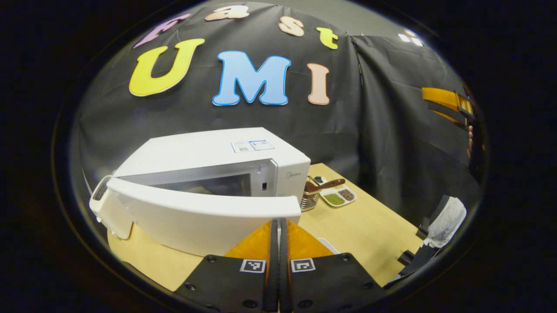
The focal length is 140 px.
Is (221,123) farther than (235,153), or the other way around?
(221,123)

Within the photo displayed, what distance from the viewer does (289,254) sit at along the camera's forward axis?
76mm

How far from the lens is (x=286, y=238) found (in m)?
0.10

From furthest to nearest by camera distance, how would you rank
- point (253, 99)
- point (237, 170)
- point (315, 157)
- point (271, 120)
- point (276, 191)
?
point (315, 157), point (271, 120), point (253, 99), point (276, 191), point (237, 170)

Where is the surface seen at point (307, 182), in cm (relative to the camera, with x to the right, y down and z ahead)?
(10.0, 9.1, 46.1)

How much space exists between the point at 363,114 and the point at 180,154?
3.337 feet

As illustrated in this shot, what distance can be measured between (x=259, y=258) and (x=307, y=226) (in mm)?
387

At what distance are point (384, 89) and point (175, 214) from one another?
116.6 cm

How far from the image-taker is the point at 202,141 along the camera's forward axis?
327 mm

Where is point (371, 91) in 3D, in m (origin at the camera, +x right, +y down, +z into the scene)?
(0.641, -0.527, 0.692)

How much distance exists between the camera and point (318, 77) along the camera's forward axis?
65.2 centimetres

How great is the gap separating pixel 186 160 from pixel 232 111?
1.268 ft

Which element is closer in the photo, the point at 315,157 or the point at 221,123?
the point at 221,123

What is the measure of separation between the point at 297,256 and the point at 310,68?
86.6 cm

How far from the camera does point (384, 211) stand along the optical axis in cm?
44.0

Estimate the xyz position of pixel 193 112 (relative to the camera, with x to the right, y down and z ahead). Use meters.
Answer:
(-0.336, -0.208, 0.452)

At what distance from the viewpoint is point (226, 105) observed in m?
0.51

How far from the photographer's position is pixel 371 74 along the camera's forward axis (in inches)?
25.69

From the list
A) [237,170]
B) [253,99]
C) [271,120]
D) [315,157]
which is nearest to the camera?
[237,170]

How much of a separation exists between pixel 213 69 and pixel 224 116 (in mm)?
249

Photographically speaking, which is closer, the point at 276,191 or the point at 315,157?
the point at 276,191

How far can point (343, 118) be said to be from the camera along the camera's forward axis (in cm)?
79.8

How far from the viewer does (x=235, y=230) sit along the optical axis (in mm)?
133
